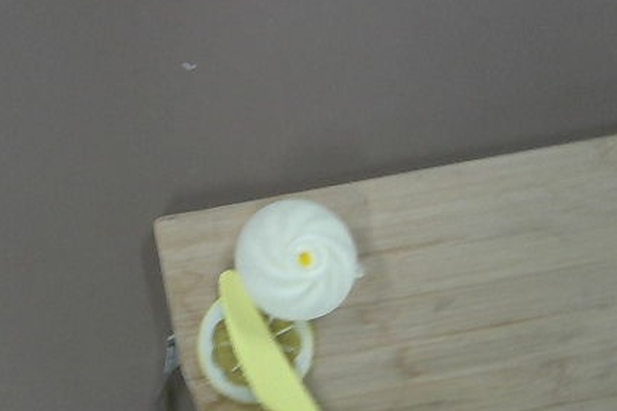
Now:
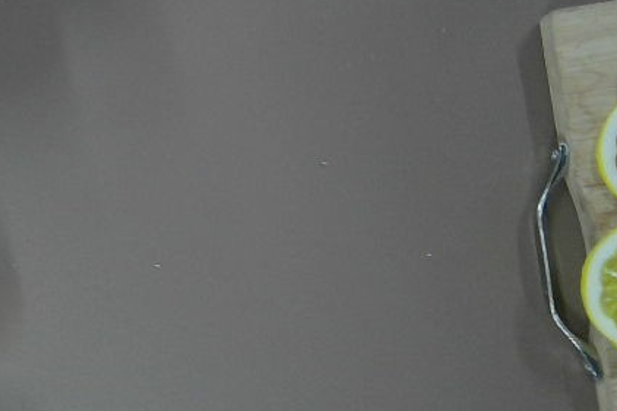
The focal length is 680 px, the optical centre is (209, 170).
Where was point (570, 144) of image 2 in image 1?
[177, 339]
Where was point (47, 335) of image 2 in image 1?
out of view
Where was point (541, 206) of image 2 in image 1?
[165, 394]
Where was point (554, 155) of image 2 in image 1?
[167, 348]
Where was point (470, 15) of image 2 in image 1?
[98, 217]
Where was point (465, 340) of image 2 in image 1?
out of view
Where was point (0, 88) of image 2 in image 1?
out of view
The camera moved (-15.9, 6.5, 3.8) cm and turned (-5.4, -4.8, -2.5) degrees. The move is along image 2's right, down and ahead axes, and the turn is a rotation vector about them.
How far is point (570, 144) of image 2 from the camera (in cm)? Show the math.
In image 1: (177, 339)
Lens distortion: small
Without the rotation = (177, 339) rotated by (5.4, 4.8, 2.5) degrees = (228, 272)
Disparity in x = 228 - 570 = -342 px
Pixels from centre = 228 - 209 = 19 px
Depth = (focal length * move right - pixels from centre * move ahead) / disparity = (680 * (-15.9) - 19 * 3.8) / (-342) = (-10812 - 72.2) / (-342) = -10884.2 / (-342) = 31.8 cm
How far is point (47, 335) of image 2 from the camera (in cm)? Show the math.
In image 1: out of view, so can't triangulate
Estimated depth ≈ 35.3 cm
